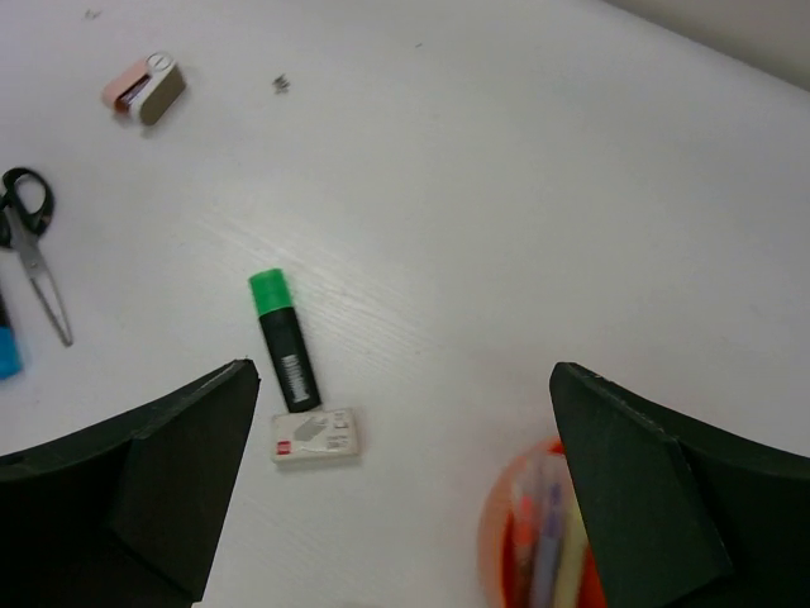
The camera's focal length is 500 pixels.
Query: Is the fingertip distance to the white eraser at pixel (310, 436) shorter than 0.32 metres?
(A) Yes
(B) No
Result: (A)
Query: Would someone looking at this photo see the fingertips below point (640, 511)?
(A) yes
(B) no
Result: (B)
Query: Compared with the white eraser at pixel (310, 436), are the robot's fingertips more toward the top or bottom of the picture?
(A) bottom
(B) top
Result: (B)
